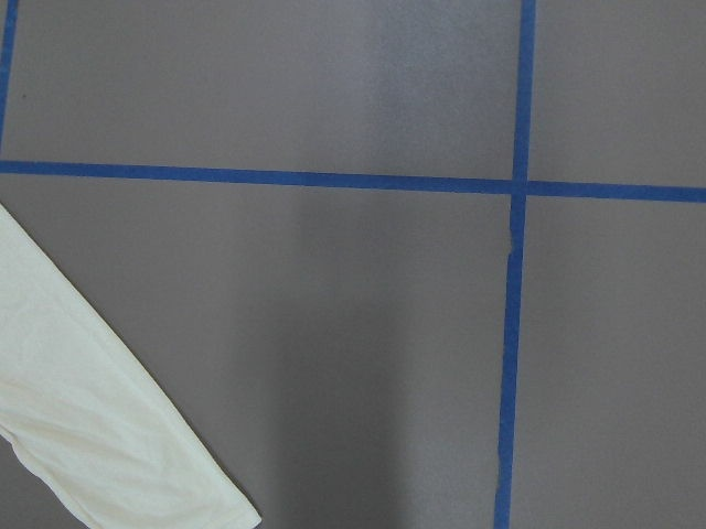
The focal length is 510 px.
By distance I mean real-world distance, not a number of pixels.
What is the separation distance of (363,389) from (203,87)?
0.25 meters

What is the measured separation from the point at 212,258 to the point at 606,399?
0.29 m

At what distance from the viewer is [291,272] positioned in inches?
14.45

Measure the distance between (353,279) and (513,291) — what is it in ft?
0.36

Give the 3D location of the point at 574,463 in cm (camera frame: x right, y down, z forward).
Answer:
(14.5, 13.3, 33.7)

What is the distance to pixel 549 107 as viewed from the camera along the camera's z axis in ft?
1.16

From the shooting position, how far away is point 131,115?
0.39 meters

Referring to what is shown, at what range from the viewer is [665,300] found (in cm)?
33.7

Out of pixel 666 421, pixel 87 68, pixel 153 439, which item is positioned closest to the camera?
pixel 666 421

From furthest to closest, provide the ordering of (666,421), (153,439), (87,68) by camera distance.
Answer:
(87,68) > (153,439) > (666,421)

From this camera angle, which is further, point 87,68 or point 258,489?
point 87,68

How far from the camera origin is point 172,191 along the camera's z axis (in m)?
0.38

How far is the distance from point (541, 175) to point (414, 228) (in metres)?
0.09

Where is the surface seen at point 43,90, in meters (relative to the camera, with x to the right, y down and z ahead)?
(-0.244, -0.135, 0.398)

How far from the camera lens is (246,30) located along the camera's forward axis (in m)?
0.38

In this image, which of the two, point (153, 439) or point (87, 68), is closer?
point (153, 439)

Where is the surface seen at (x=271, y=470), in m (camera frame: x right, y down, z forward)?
(-0.058, 0.146, 0.360)

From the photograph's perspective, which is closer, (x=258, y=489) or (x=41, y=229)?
(x=258, y=489)

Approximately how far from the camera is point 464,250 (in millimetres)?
354

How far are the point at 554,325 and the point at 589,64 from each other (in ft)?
0.60

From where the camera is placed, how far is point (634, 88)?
0.35 meters

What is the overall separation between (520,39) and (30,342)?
424 millimetres

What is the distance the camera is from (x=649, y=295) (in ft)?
1.11
